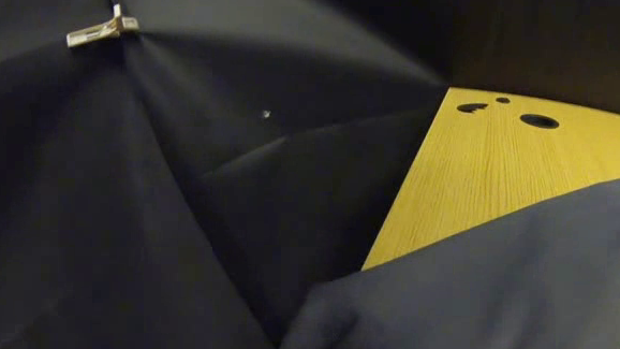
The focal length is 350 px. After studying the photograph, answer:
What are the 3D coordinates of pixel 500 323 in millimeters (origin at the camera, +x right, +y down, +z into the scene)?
(98, 84, 141)

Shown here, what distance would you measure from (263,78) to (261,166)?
0.488 ft

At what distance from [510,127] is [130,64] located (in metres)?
0.507

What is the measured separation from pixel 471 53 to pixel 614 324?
460 mm

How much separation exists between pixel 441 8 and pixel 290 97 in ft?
0.864

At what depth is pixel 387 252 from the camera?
0.241m

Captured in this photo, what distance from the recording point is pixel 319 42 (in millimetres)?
475

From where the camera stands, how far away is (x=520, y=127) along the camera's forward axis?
0.387 m

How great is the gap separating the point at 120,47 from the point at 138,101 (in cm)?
9.5

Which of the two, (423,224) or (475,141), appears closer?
(423,224)

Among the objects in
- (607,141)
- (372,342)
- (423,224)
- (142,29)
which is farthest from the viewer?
(142,29)

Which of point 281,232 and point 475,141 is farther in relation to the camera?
point 281,232

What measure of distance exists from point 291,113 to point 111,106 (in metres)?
0.260

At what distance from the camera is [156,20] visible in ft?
1.329

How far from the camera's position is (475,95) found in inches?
19.55

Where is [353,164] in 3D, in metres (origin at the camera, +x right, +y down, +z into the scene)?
(0.066, -0.018, 0.532)

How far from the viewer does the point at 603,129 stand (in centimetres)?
36.1

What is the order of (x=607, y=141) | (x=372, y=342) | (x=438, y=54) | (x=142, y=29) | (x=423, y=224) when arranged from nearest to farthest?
(x=372, y=342), (x=423, y=224), (x=607, y=141), (x=142, y=29), (x=438, y=54)

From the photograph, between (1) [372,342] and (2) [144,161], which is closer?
(1) [372,342]

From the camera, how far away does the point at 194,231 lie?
0.465 metres

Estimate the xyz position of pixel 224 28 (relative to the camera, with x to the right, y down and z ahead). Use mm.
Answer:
(-126, -240, 442)

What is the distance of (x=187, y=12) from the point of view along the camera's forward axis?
1.372ft

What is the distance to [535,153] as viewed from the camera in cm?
32.4
